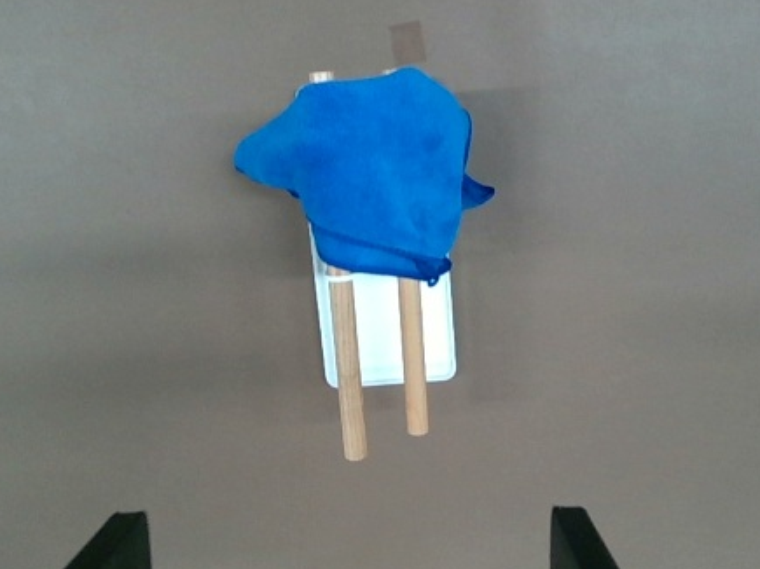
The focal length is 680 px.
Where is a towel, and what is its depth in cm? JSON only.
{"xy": [369, 152], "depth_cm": 38.1}
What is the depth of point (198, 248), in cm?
53.2
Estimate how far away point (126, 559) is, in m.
0.138
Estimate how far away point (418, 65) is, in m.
0.505
